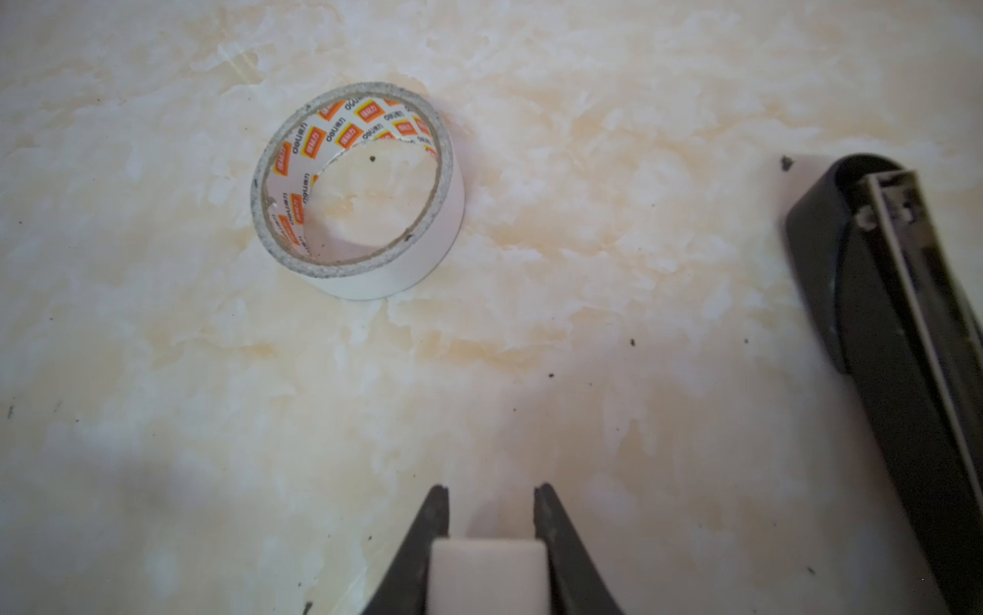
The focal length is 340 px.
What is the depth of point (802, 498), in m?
0.113
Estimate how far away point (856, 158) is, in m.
0.116
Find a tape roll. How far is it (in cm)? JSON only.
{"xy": [363, 111], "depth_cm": 16.4}
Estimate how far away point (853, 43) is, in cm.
15.7
